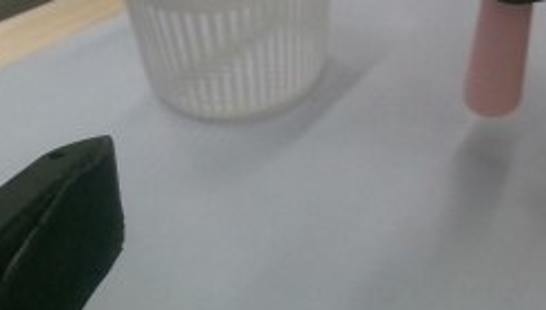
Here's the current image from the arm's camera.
Of the basket at (228,14) and the surface at (85,249), which one is farther from the camera? Reply in plain English.
the basket at (228,14)
For this image, determine the depth of the spot at (498,52). Reply in plain English.
Approximately 213 mm.
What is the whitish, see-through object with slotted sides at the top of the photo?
It looks like a small plastic basket or cup-shaped container.
How much further away from here is the surface at (392,21) than the surface at (102,89)? Reply in plain English.
The surface at (392,21) is 58 mm farther back.
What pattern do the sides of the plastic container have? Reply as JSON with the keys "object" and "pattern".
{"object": "plastic container", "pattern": "narrow vertical slots or ribs"}
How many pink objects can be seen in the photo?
Just one.
What distance is there between the surface at (85,249) and the basket at (228,14)? Reply in plain English.
Roughly 179 mm in a straight line.
